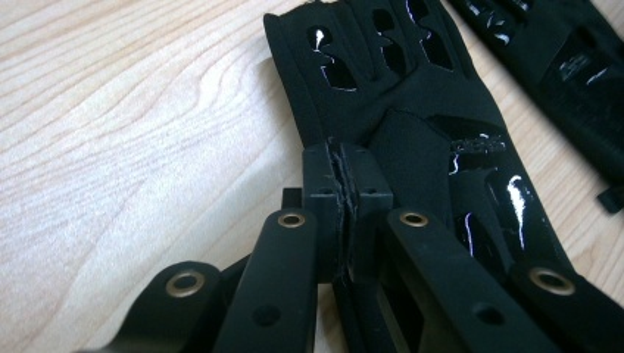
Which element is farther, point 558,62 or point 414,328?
point 558,62

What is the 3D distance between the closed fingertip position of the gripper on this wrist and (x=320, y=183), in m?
0.026

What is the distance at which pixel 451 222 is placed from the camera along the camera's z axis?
11.9 centimetres

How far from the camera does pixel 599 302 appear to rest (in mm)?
53

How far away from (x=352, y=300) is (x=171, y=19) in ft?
0.438

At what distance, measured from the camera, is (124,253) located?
0.336ft

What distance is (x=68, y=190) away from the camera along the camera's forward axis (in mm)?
105

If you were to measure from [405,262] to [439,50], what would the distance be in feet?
0.427

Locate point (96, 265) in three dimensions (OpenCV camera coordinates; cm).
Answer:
(-6.8, 2.8, 10.0)

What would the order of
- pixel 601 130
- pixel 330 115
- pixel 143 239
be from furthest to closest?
pixel 601 130 → pixel 330 115 → pixel 143 239

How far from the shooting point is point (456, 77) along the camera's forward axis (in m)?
0.153

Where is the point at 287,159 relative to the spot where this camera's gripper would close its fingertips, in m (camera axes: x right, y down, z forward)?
(-0.019, -0.009, 0.015)

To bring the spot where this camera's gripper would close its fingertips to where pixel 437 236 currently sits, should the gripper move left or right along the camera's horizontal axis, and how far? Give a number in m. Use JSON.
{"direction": "right", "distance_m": 0.017}

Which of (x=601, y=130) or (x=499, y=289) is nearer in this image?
(x=499, y=289)

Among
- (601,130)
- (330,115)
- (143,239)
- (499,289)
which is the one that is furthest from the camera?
(601,130)

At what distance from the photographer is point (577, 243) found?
0.143m

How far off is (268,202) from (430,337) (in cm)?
7.6

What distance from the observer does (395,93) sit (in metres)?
0.138

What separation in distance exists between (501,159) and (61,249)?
167 mm

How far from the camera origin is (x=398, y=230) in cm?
7.1

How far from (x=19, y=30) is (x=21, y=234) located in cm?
7.9

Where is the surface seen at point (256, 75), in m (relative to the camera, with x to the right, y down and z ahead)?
(-0.024, -0.043, 0.136)

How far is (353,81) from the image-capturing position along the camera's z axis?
0.135m

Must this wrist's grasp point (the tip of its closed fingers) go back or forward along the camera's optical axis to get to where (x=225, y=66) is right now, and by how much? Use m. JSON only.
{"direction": "forward", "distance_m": 0.022}

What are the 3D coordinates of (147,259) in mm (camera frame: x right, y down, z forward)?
(-53, 27, 103)

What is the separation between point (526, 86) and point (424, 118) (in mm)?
77

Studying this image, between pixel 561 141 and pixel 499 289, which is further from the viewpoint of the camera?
pixel 561 141
